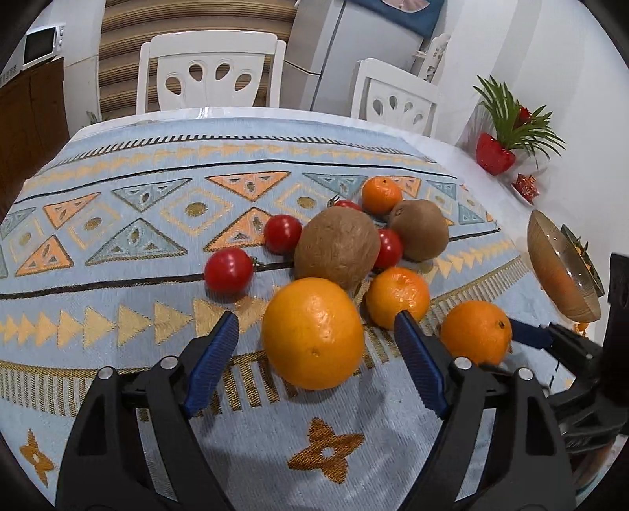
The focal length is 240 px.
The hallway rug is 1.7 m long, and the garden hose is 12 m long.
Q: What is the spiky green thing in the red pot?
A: It is a potted plant.
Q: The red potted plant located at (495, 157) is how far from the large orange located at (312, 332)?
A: 0.840 m.
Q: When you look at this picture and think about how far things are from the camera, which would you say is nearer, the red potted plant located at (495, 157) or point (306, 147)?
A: Point (306, 147).
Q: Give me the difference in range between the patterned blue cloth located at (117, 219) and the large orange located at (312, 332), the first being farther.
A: 0.058 m.
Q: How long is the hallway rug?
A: The hallway rug is 1.7 m long.
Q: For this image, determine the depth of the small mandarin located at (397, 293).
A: 0.143 m.
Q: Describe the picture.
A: A black gripper with blue pads reaches toward oranges, kiwis and tomatoes grouped on a patterned tablecloth, with white chairs and a potted plant beyond.
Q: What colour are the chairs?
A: The chairs are white.
